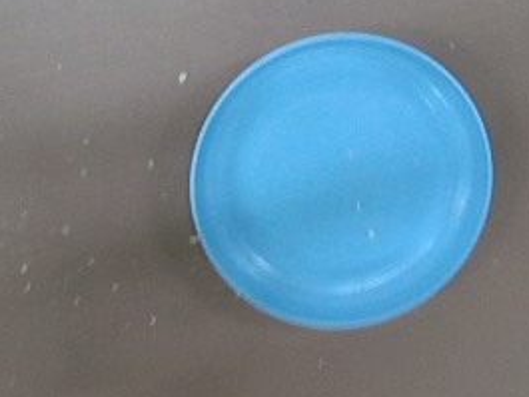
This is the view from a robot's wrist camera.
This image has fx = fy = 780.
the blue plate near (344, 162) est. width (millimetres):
199
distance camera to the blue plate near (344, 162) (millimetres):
522
